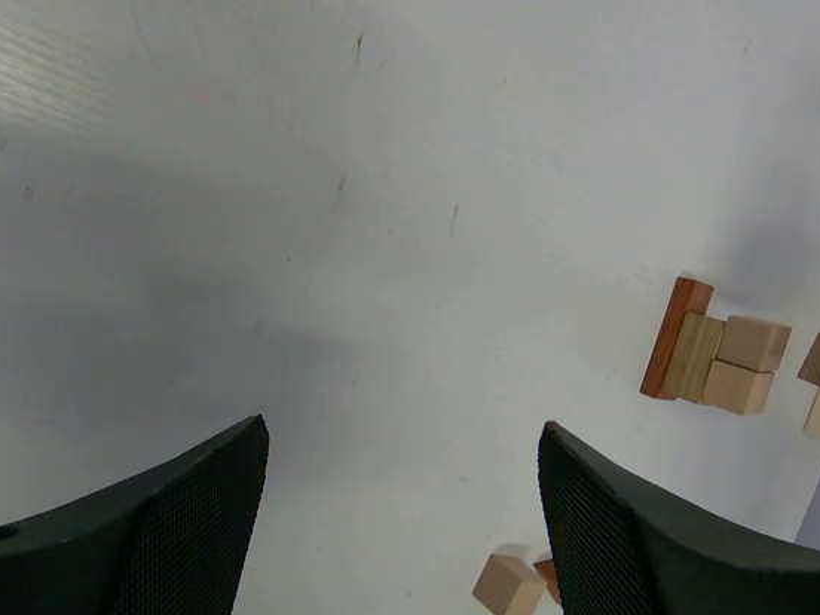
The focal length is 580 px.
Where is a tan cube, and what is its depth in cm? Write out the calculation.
Pixel: (510, 590)
Edges: (481, 574), (536, 604)
Apparent span = sqrt((536 - 481)**2 + (604 - 574)**2) = 63 px
Real span ~ 3.9 cm
Depth = focal length * real span / apparent span = 580 * 3.9 / 63 = 35.9 cm
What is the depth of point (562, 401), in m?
0.378
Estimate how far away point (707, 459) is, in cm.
54.0
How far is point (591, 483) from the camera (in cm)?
10.1
